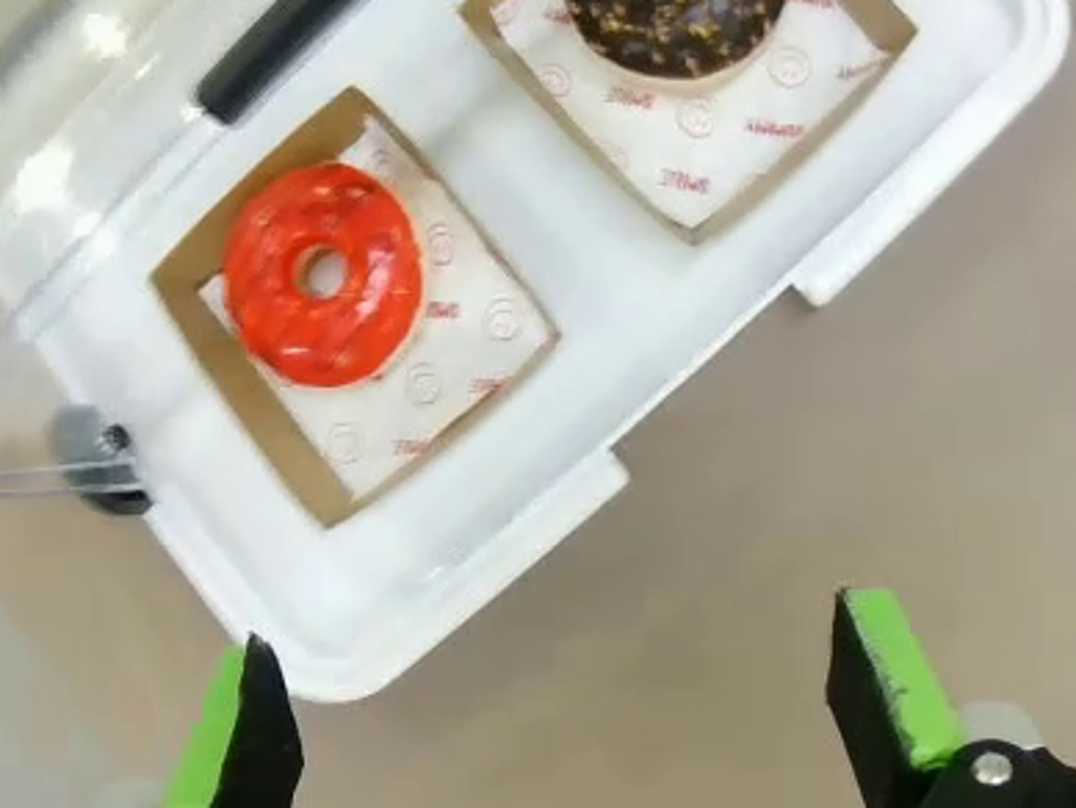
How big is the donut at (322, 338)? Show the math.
Physical span: about 9.2 cm
Edge pixels: (312, 168), (332, 386)
Span in pixels = sqrt((332 - 312)^2 + (386 - 168)^2) = 219 px
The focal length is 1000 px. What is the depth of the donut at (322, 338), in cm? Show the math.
Distance from the camera = focal length * physical span / span in pixels = 1000 * 9.2 / 219 = 42.0 cm
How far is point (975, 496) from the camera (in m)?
0.375
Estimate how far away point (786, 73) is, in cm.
39.6
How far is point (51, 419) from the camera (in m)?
0.443
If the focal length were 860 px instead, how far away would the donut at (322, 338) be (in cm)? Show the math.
Distance from the camera = focal length * physical span / span in pixels = 860 * 9.2 / 219 = 36.1 cm
